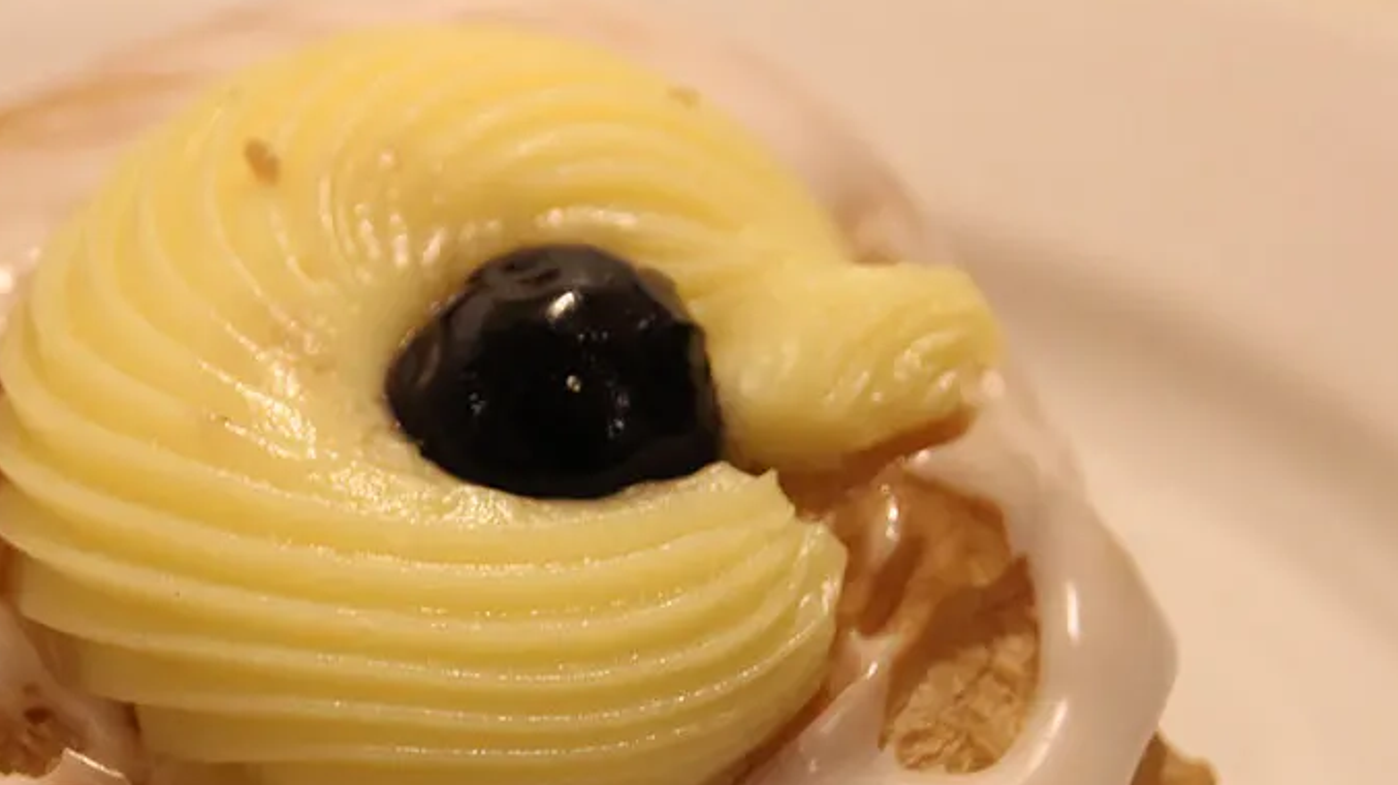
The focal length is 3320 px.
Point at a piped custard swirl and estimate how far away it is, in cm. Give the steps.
Position in the image: (387, 571)
Endpoints: (98, 695), (816, 207)
Apparent size = √((816 - 98)² + (695 - 207)²) = 868 px
Actual size ≈ 5.1 cm
Distance from the camera = focal length × actual size / apparent size = 3320 × 5.1 / 868 = 19.5 cm
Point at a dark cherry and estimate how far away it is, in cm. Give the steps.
Position in the image: (558, 377)
Endpoints: (389, 372), (711, 385)
Apparent size = √((711 - 389)² + (385 - 372)²) = 322 px
Actual size ≈ 1.9 cm
Distance from the camera = focal length × actual size / apparent size = 3320 × 1.9 / 322 = 19.6 cm
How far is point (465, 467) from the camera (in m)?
0.19
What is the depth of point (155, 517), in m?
0.19
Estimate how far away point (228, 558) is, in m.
0.19
